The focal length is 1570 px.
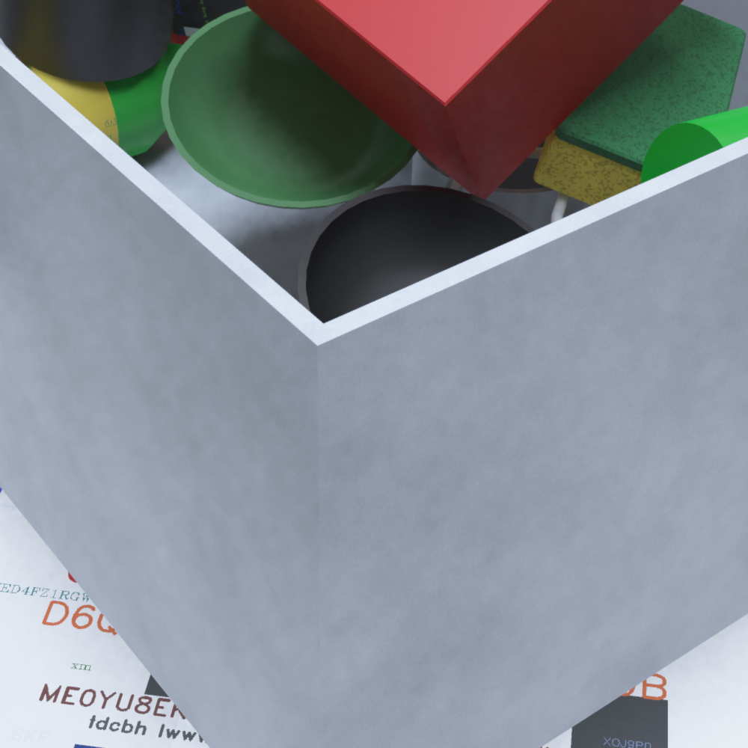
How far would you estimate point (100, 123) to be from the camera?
2.521 feet

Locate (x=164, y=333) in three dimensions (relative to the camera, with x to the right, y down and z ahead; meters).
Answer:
(-0.057, -0.011, 0.428)

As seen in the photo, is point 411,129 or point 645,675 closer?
point 645,675

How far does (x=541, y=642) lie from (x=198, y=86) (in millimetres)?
299

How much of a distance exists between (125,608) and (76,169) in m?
0.185

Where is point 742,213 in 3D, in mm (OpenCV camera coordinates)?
(102, -45, 436)

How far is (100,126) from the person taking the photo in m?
0.769

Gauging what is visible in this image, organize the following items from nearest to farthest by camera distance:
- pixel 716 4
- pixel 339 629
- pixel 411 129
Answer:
pixel 339 629 < pixel 411 129 < pixel 716 4

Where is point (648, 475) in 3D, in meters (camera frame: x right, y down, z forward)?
(0.084, 0.031, 0.483)

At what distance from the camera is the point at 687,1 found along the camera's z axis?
772 millimetres

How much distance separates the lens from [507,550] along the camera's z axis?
0.455 metres

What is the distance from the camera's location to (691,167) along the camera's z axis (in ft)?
1.364

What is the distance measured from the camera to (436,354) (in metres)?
0.384

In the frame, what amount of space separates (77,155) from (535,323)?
134 millimetres

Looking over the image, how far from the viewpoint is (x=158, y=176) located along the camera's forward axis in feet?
2.643

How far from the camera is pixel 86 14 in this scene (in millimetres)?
726

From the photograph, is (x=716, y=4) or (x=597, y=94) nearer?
(x=597, y=94)

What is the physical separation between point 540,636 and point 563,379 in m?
0.108

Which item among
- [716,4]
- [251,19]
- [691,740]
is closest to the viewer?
[691,740]

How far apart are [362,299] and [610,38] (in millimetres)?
139

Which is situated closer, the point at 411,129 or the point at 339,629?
the point at 339,629

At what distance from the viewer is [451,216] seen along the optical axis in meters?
0.615

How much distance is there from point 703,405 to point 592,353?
0.228ft
